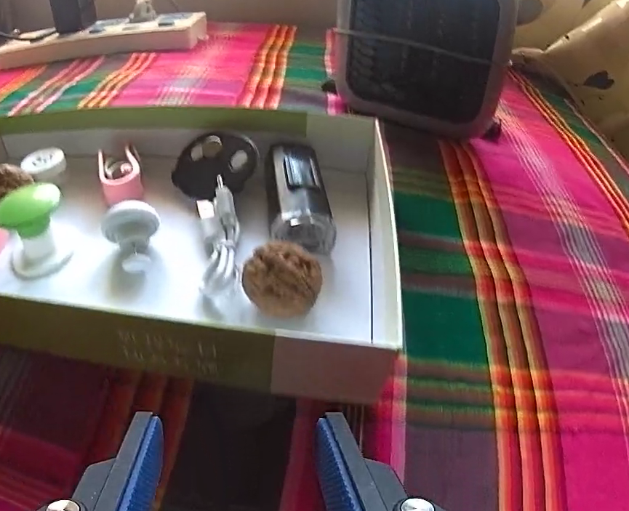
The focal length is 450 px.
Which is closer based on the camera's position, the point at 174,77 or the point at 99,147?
the point at 99,147

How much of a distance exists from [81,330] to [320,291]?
3.43 inches

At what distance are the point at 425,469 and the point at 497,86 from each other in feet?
0.780

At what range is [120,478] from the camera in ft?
0.255

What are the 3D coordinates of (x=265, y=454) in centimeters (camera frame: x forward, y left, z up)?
(13.3, 1.5, -6.4)

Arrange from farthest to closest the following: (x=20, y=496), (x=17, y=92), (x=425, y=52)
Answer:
(x=17, y=92)
(x=425, y=52)
(x=20, y=496)

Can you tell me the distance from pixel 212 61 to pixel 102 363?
336 millimetres

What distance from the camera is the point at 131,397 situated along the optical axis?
0.141 m

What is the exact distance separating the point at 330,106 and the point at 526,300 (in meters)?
0.199

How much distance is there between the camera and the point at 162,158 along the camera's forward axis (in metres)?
0.245

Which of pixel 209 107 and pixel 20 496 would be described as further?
pixel 209 107

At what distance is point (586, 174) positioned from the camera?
1.018ft

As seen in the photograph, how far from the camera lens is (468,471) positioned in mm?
135

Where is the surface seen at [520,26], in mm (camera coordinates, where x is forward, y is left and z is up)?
(456, -261, 282)

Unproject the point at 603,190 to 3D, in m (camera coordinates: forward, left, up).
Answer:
(0.296, -0.229, 0.057)

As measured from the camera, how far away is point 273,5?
1.776 feet

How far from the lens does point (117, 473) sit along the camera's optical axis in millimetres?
79

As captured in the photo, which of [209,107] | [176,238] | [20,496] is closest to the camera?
[20,496]

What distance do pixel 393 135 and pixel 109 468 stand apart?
267mm

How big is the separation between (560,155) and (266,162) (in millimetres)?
250

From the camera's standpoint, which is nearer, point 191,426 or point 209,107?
point 191,426

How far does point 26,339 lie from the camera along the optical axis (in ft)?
0.441

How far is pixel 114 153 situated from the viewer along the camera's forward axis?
0.801 ft
